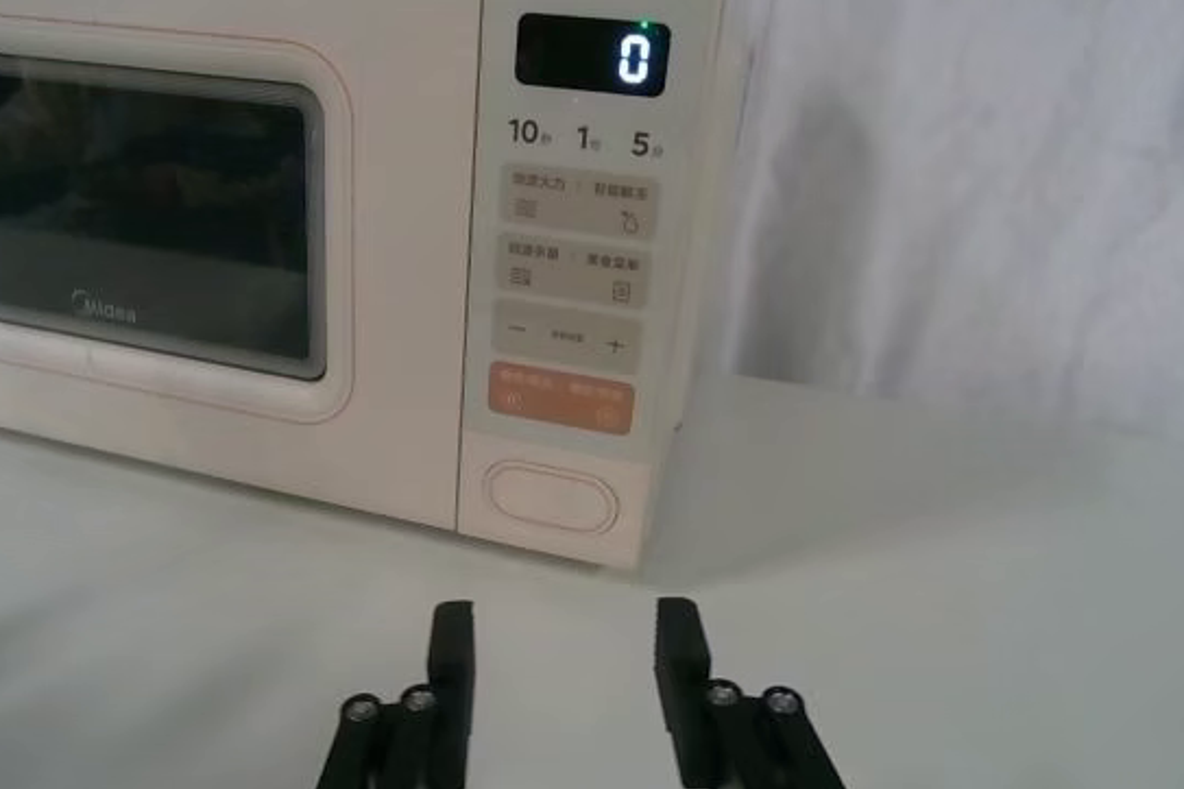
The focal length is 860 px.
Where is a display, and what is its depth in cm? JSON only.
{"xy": [596, 55], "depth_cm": 29.2}
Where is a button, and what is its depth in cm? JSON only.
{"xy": [537, 493], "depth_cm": 36.1}
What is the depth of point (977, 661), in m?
0.349
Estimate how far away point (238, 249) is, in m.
0.365
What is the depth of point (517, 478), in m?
0.361
